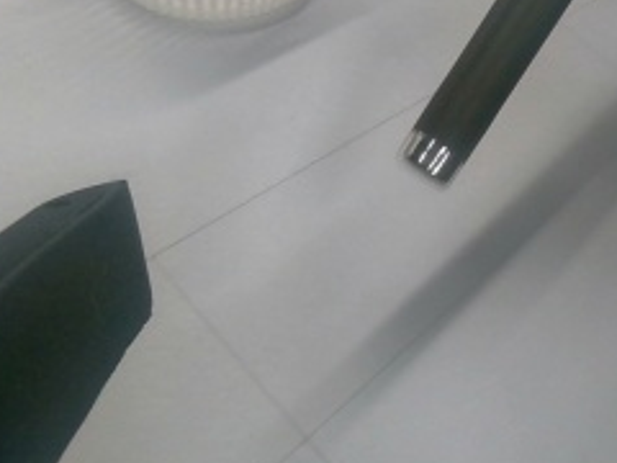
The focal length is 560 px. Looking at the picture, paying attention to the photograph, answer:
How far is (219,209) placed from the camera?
0.804 feet

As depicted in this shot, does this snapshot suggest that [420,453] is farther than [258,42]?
No

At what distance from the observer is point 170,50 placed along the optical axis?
29.2 cm

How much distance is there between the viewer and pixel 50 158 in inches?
9.74

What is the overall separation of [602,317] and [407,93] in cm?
15.3

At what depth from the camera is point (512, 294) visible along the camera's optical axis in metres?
0.240

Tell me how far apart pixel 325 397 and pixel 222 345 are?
0.140 ft

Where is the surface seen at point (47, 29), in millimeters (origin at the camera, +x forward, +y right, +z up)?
(287, -122, 96)

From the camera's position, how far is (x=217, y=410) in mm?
199

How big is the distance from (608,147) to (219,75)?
21.7 centimetres

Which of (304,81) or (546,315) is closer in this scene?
(546,315)

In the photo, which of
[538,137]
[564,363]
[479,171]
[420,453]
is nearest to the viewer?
[420,453]

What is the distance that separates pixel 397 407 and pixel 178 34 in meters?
0.214

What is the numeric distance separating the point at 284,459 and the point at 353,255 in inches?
3.47

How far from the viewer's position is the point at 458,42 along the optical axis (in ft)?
1.086

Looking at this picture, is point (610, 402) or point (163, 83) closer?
point (610, 402)

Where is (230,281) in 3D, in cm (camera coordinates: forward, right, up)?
(22.7, -3.0, -2.0)

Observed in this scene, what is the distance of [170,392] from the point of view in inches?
7.90

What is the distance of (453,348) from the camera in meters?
0.223

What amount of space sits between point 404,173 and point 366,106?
0.148ft

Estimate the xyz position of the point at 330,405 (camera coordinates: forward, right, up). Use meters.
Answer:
(0.204, 0.008, -0.064)

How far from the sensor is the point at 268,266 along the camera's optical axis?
0.765 feet

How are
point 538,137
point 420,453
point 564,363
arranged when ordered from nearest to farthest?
point 420,453 < point 564,363 < point 538,137
